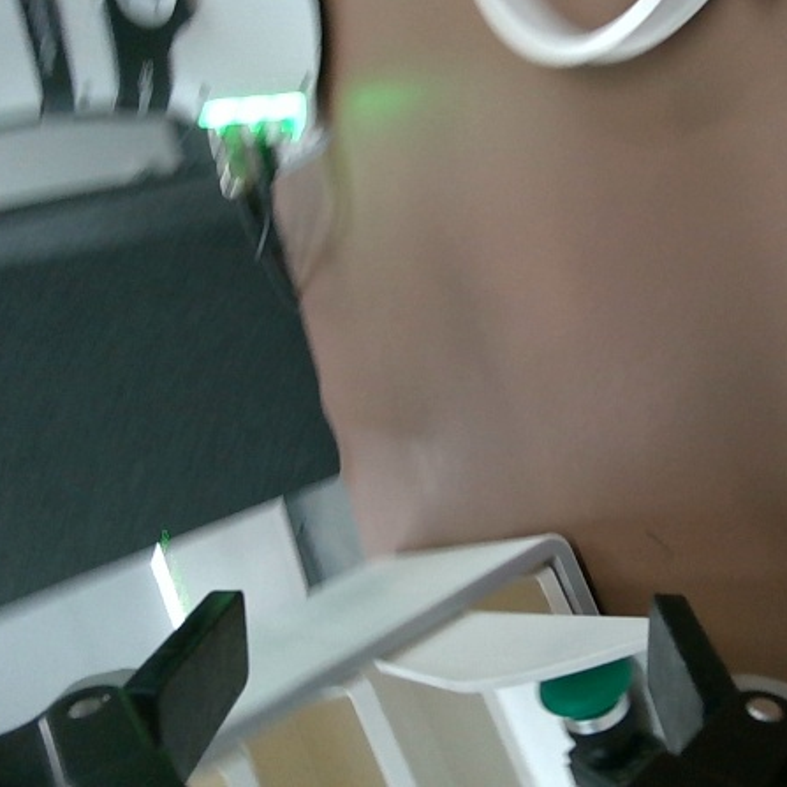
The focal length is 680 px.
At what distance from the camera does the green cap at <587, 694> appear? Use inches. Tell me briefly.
From where the picture was taken, the green cap at <587, 694> is about 10.4 inches away.
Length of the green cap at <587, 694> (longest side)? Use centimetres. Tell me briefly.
At its longest, the green cap at <587, 694> measures roughly 3.5 centimetres.
